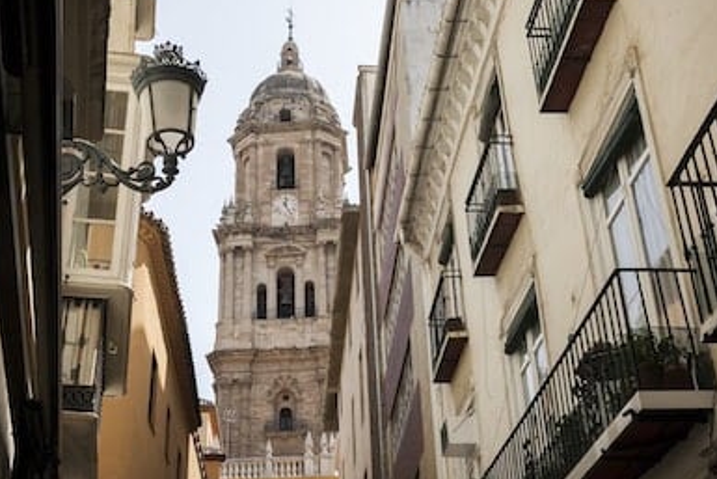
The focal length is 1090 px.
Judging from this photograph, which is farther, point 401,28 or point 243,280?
point 243,280

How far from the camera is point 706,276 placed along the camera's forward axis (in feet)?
23.4

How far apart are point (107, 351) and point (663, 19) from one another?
695cm

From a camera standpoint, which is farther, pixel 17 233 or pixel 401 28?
pixel 401 28

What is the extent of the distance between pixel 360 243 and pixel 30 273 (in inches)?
827

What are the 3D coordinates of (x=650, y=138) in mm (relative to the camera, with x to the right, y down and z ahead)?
(2176, -752, 8208)

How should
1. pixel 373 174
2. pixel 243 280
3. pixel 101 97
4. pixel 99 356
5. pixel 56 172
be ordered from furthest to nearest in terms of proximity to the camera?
pixel 243 280
pixel 373 174
pixel 99 356
pixel 101 97
pixel 56 172

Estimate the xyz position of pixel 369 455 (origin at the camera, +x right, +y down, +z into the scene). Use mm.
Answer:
(256, 5123, 26081)

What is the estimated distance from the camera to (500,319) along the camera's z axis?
1277 cm

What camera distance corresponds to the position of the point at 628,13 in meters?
8.64

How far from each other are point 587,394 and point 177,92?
12.3 ft

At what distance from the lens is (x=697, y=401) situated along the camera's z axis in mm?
7019

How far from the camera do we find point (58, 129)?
5.08 metres

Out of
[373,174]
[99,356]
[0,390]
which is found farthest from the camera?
[373,174]

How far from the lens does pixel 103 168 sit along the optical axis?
7851mm

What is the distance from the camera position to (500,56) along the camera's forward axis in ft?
41.6

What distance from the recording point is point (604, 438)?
7.42m

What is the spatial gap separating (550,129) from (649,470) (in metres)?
3.91

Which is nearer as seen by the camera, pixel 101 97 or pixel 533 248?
pixel 101 97

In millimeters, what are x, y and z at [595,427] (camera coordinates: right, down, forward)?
(1728, 1375, 8123)

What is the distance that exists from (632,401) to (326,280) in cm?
5325

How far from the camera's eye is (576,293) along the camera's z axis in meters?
10.0

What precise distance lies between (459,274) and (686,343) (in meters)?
7.70
